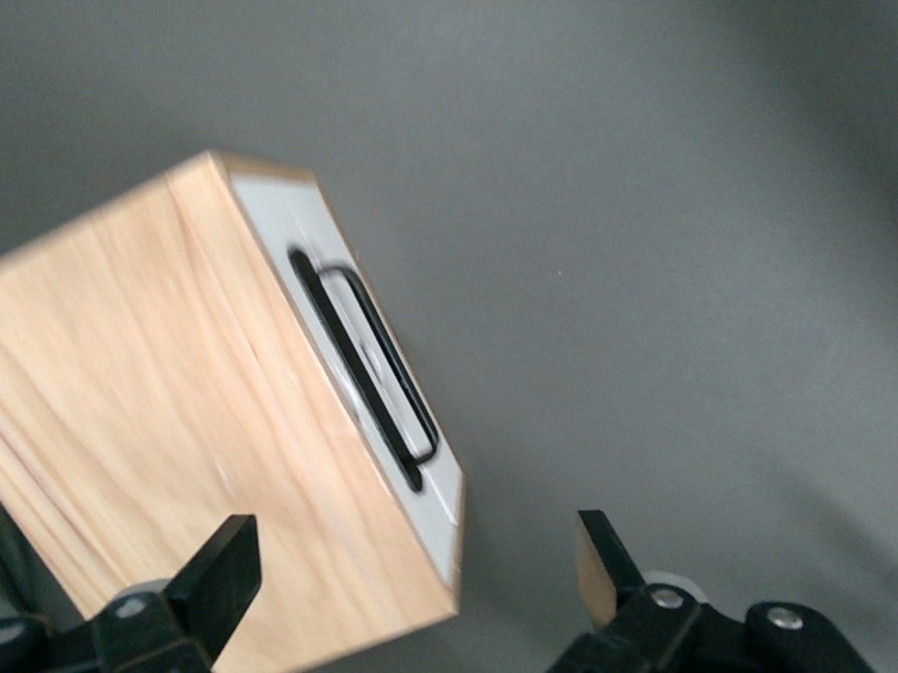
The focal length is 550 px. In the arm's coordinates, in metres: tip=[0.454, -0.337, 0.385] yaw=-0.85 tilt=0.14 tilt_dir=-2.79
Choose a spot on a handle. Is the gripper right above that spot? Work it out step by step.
Handle: pixel (303, 269)
Where the gripper would land: (462, 318)
Offset right in the image ≈ -0.105 m
Offset up in the image ≈ 0.067 m
Image right, in the arm's axes = (cos(yaw), sin(yaw)) = (cos(-0.85), sin(-0.85)) = (0.660, -0.751)
Image up, in the arm's axes = (-sin(yaw), cos(yaw)) = (0.751, 0.660)
Move = offset right × image right + offset up × image up = -0.105 × (0.660, -0.751) + 0.067 × (0.751, 0.660) = (-0.019, 0.123) m
New position = tip + move = (0.454, -0.337) + (-0.019, 0.123) = (0.435, -0.214) m
Distance to move = √((-0.019)² + 0.123²) = 0.124 m
Lined up (within 0.02 m)? 0.124 ≥ 0.02, so no
